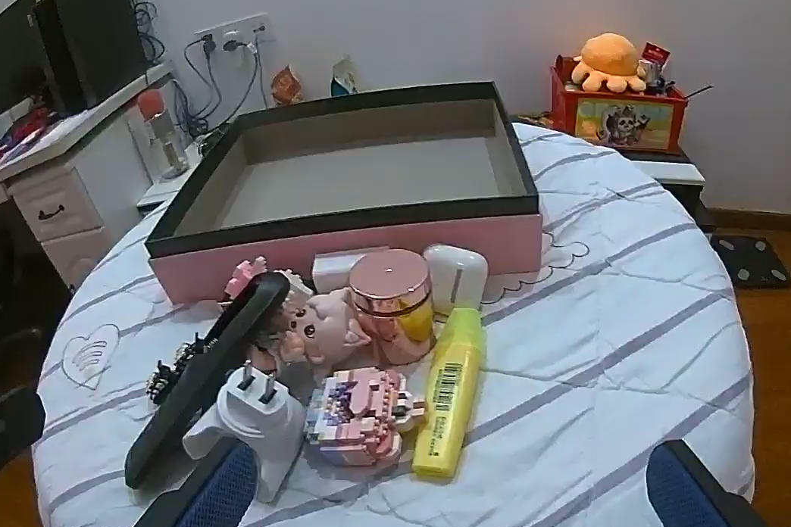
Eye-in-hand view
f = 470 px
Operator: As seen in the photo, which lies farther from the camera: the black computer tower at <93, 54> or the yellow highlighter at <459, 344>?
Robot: The black computer tower.
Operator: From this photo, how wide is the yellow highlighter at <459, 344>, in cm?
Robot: 2.5 cm.
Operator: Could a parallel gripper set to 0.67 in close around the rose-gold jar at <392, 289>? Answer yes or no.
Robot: No.
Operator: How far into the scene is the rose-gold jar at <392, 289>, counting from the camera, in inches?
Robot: 9.6 in.
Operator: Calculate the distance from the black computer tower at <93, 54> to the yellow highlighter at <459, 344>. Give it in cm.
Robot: 128.7 cm.
